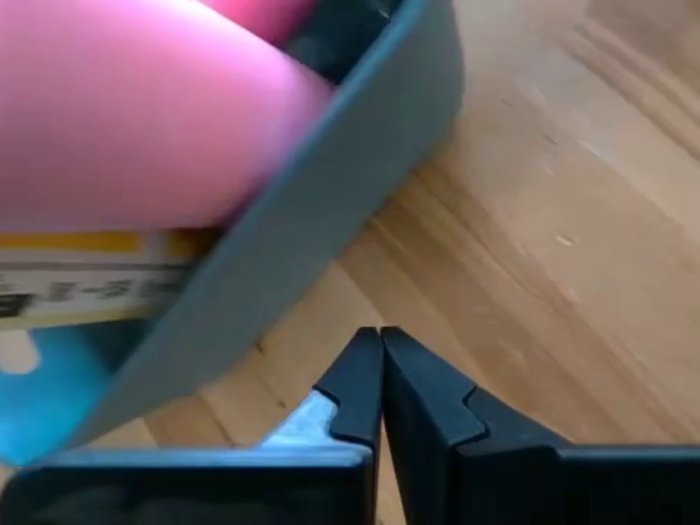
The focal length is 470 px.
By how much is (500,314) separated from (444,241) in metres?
0.031

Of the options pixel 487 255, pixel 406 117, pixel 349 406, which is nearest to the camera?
pixel 349 406

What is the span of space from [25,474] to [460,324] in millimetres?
141

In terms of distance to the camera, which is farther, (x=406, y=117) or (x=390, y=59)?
(x=406, y=117)

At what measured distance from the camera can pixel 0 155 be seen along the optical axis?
0.071 metres

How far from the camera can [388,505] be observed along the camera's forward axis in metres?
0.170

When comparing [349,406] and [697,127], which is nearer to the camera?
[349,406]

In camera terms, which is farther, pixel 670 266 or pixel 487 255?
pixel 487 255

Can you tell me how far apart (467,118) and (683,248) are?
7.5cm

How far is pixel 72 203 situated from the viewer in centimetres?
8.6

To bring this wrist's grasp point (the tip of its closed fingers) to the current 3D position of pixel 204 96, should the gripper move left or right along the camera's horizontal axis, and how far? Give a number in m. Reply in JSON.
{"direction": "left", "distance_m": 0.038}

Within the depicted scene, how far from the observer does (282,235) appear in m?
0.127

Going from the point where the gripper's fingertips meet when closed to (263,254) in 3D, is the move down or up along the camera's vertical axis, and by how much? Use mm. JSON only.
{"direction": "up", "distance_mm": 21}

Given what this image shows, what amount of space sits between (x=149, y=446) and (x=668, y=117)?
0.251 meters

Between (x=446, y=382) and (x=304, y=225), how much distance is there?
7.0 centimetres

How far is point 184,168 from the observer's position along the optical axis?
0.097 metres

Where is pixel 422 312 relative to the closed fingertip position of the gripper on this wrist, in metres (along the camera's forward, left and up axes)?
(0.058, -0.017, 0.001)

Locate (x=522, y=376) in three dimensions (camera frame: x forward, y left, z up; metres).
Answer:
(0.151, -0.055, -0.036)

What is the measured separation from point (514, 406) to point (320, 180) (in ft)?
0.315

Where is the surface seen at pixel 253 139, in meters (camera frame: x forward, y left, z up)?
(0.108, 0.022, 0.028)

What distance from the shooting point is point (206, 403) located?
21.0 centimetres

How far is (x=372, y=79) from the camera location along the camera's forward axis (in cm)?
10.0

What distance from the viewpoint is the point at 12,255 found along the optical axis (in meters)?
0.099

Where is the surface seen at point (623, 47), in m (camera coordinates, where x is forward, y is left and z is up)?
(0.141, -0.081, 0.064)

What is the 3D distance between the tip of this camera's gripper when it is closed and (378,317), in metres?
0.065

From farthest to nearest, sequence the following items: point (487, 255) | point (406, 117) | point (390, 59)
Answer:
point (487, 255) > point (406, 117) > point (390, 59)

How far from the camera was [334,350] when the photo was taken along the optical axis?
18.2 cm
